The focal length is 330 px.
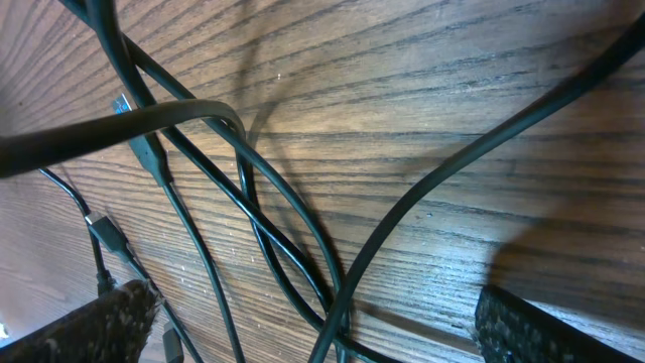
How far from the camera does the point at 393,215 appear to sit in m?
0.109

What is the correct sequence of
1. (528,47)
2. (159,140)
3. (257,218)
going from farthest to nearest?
1. (159,140)
2. (257,218)
3. (528,47)

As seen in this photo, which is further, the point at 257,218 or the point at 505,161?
the point at 257,218

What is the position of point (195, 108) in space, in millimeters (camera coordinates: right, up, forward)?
(-32, 18, 84)

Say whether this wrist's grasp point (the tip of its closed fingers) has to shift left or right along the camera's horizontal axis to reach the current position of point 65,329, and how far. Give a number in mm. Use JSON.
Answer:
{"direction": "left", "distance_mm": 51}

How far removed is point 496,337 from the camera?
0.085 m

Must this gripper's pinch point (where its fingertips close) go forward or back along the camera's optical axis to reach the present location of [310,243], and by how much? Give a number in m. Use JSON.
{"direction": "forward", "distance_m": 0.040}

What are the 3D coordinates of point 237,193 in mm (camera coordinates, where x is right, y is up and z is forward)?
(-34, -5, 135)

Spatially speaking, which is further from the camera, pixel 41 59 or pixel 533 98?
pixel 41 59

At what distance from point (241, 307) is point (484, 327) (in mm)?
127

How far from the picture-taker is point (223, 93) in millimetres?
133

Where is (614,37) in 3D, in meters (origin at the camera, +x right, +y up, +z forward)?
(0.063, 0.030, 0.069)

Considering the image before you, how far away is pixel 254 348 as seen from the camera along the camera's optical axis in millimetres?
184

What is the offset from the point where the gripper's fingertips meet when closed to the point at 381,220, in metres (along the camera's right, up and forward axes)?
(0.022, 0.021, 0.019)

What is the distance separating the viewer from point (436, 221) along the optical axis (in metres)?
0.103

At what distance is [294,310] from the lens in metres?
0.154

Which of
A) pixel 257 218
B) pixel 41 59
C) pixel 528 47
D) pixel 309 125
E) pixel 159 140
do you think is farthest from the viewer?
pixel 41 59

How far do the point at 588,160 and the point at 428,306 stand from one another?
0.219 feet

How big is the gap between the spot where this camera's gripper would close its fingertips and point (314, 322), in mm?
58

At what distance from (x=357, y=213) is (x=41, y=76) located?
0.232 meters

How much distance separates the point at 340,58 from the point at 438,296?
8.6 centimetres

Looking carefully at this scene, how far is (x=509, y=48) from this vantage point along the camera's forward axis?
7.9 centimetres

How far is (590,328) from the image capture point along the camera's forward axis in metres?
0.090

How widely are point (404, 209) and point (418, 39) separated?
0.167 feet

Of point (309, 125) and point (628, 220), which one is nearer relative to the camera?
point (628, 220)

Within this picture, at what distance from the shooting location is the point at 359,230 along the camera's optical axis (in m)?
0.120

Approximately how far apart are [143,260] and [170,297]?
3.2cm
